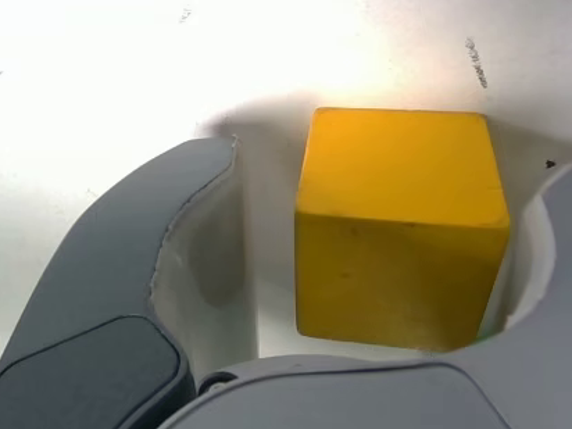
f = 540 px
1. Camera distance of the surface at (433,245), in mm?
104 millimetres
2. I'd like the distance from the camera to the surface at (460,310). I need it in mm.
113 millimetres
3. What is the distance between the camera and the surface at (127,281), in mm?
80 millimetres
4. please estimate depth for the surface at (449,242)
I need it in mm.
103 millimetres
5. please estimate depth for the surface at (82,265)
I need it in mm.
83 millimetres
